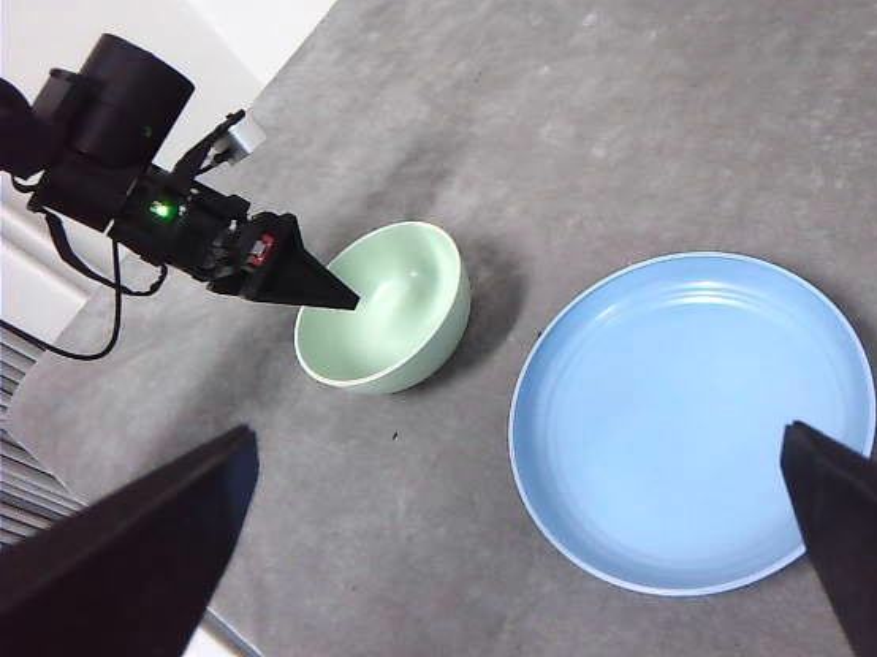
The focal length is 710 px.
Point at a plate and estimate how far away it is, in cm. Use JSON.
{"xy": [697, 420], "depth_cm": 40.2}
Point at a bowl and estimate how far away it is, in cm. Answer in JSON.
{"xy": [388, 309], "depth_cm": 54.7}
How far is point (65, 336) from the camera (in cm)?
74.0
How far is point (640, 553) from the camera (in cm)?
36.9
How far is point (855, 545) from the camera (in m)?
0.099
